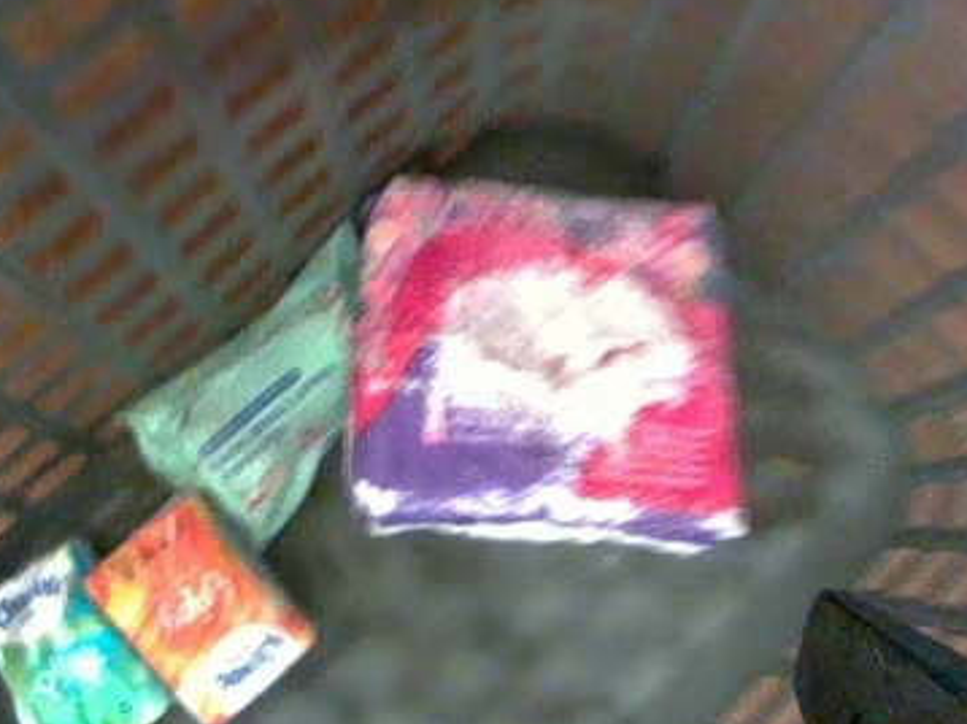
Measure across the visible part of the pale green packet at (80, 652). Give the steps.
Real size ≈ 4.3 cm
Endpoints: (13, 690), (117, 633)
Apparent size = sqrt((117 - 13)^2 + (690 - 633)^2) = 119 px
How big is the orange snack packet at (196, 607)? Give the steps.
Real size ≈ 7.4 cm
Endpoints: (134, 536), (266, 687)
Apparent size = sqrt((266 - 134)^2 + (687 - 536)^2) = 201 px
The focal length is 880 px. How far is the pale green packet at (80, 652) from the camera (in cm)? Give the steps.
Distance = focal length * real size / apparent size = 880 * 4.3 / 119 = 31.8 cm
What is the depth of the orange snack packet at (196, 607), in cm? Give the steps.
Distance = focal length * real size / apparent size = 880 * 7.4 / 201 = 32.4 cm
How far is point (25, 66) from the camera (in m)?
0.192
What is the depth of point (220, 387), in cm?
33.4
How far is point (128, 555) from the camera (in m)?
0.324
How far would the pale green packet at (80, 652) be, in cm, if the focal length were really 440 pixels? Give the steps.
Distance = focal length * real size / apparent size = 440 * 4.3 / 119 = 15.9 cm
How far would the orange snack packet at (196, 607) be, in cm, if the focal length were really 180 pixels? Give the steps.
Distance = focal length * real size / apparent size = 180 * 7.4 / 201 = 6.6 cm
